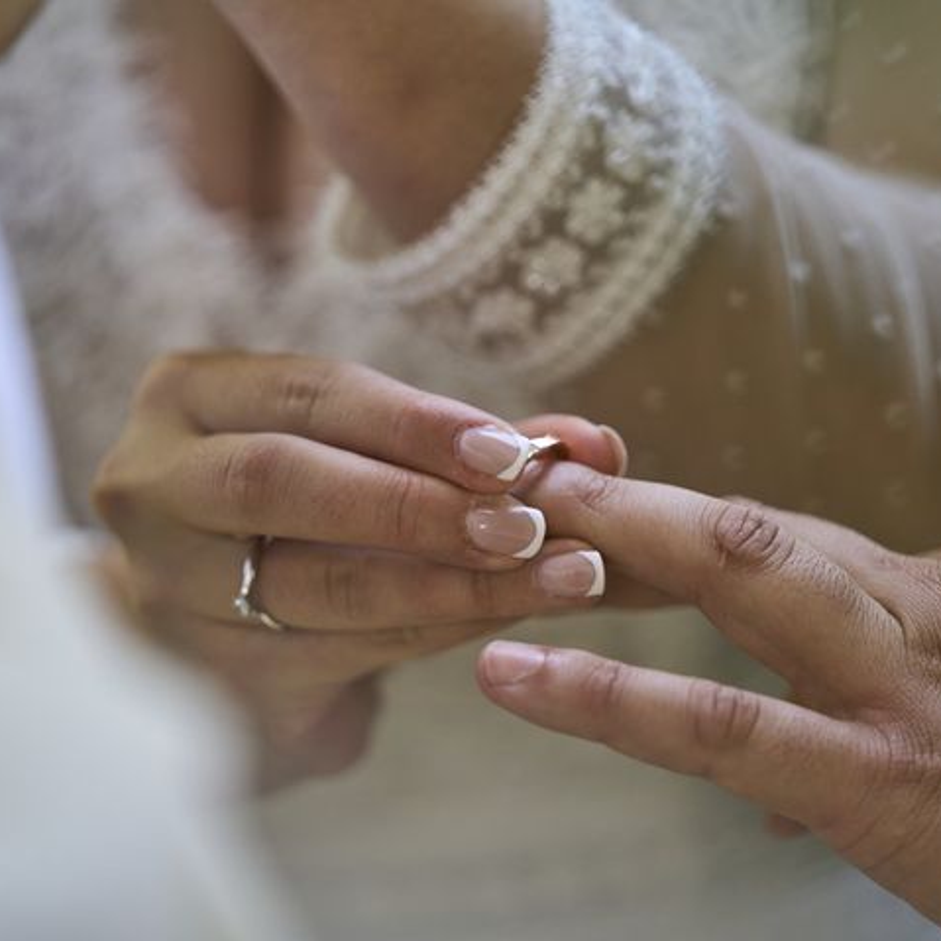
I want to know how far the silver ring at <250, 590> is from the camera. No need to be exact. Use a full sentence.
In this image, the depth of the silver ring at <250, 590> is roughly 0.35 m.
